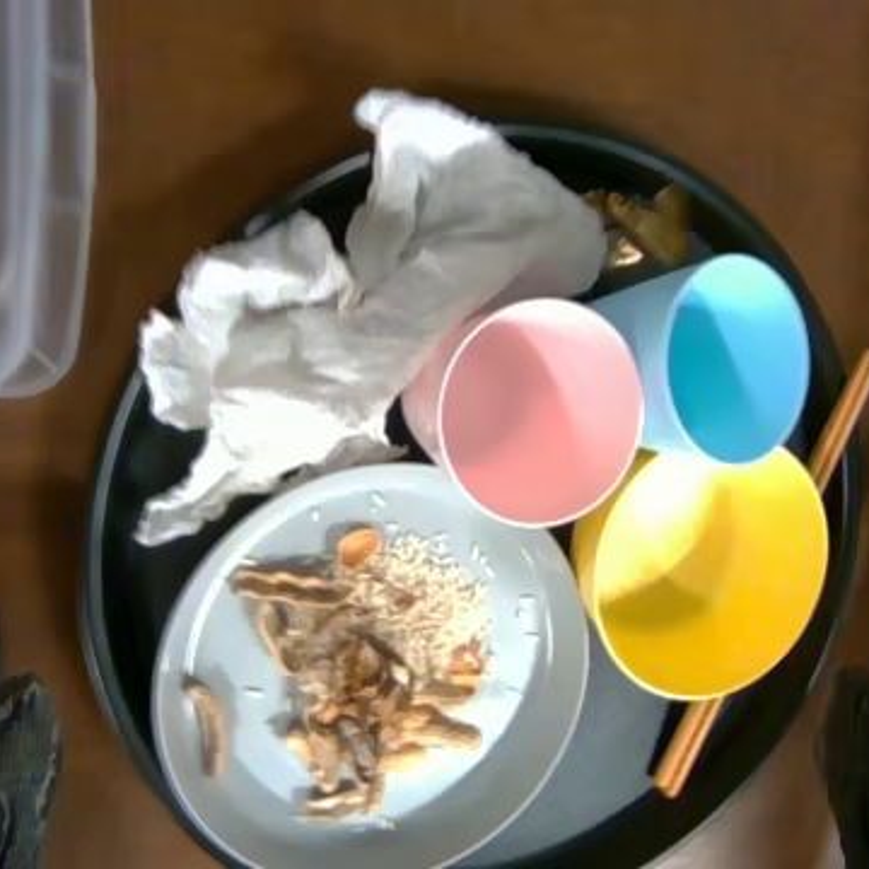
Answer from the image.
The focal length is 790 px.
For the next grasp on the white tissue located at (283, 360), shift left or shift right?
Left
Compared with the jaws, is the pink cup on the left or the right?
Right
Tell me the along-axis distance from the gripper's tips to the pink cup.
19.7 cm
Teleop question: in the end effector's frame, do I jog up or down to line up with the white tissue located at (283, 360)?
Down
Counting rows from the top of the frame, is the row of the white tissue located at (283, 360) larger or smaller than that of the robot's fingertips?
Smaller
